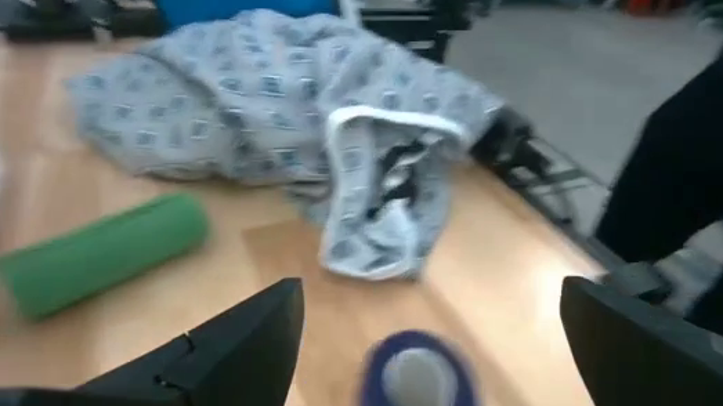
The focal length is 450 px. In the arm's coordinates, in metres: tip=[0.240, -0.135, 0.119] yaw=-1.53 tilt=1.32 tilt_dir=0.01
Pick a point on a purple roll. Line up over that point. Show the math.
Purple roll: at (414, 395)
Going straight down, the gripper lands at: (424, 369)
Gap right in the image ≈ -0.002 m
Gap up in the image ≈ -0.008 m
Image right, in the arm's axes = (cos(yaw), sin(yaw)) = (cos(-1.53), sin(-1.53)) = (0.041, -0.999)
Image up, in the arm's axes = (-sin(yaw), cos(yaw)) = (0.999, 0.041)
Move = gap right × image right + gap up × image up = -0.002 × (0.041, -0.999) + (-0.008) × (0.999, 0.041) = (-0.008, 0.002) m
Goal = tip + move = (0.240, -0.135) + (-0.008, 0.002) = (0.232, -0.133) m
Distance to move = √((-0.008)² + 0.002²) = 0.008 m
Already lined up (within 0.02 m)? 0.008 < 0.02, so yes
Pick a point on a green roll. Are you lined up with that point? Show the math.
Green roll: at (102, 253)
Going straight down, the gripper lands at: (424, 369)
Gap right in the image ≈ -0.167 m
Gap up in the image ≈ 0.113 m
Image right, in the arm's axes = (cos(yaw), sin(yaw)) = (cos(-1.53), sin(-1.53)) = (0.041, -0.999)
Image up, in the arm's axes = (-sin(yaw), cos(yaw)) = (0.999, 0.041)
Move = gap right × image right + gap up × image up = -0.167 × (0.041, -0.999) + 0.113 × (0.999, 0.041) = (0.106, 0.171) m
Goal = tip + move = (0.240, -0.135) + (0.106, 0.171) = (0.346, 0.036) m
Distance to move = √(0.106² + 0.171²) = 0.201 m
Lined up (within 0.02 m)? 0.201 ≥ 0.02, so no
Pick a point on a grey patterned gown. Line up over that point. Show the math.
Grey patterned gown: at (285, 122)
Going straight down, the gripper lands at: (424, 369)
Gap right in the image ≈ -0.085 m
Gap up in the image ≈ 0.218 m
Image right, in the arm's axes = (cos(yaw), sin(yaw)) = (cos(-1.53), sin(-1.53)) = (0.041, -0.999)
Image up, in the arm's axes = (-sin(yaw), cos(yaw)) = (0.999, 0.041)
Move = gap right × image right + gap up × image up = -0.085 × (0.041, -0.999) + 0.218 × (0.999, 0.041) = (0.214, 0.094) m
Goal = tip + move = (0.240, -0.135) + (0.214, 0.094) = (0.454, -0.041) m
Distance to move = √(0.214² + 0.094²) = 0.234 m
Already lined up (within 0.02 m)? 0.234 ≥ 0.02, so no
